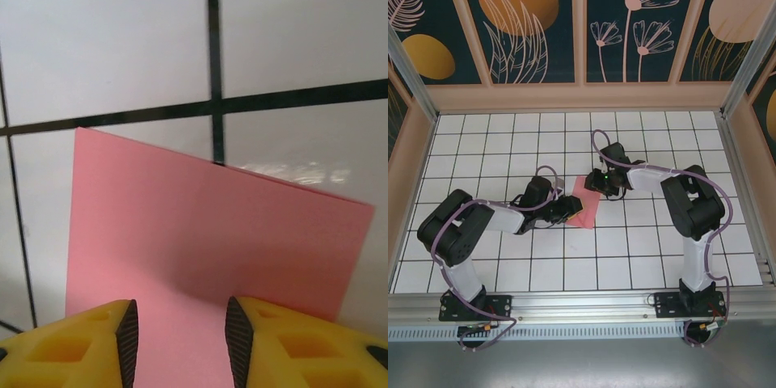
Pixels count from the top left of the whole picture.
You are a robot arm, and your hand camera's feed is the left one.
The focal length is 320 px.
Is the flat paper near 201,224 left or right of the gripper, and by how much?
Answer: Right 0.5 centimeters
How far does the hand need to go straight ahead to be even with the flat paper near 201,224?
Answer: 1.3 centimeters
